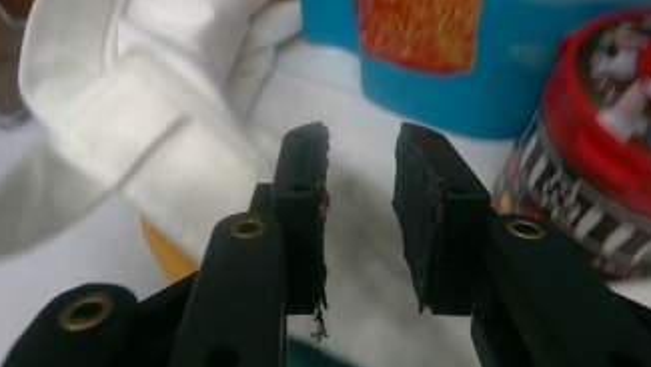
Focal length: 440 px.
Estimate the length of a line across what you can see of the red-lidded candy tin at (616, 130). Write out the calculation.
Actual span ≈ 7.5 cm
Edges: (616, 13), (616, 277)
Span in pixels = 277 - 13 = 264 px
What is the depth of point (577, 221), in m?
0.12
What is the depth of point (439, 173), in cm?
7.3
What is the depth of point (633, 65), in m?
0.11
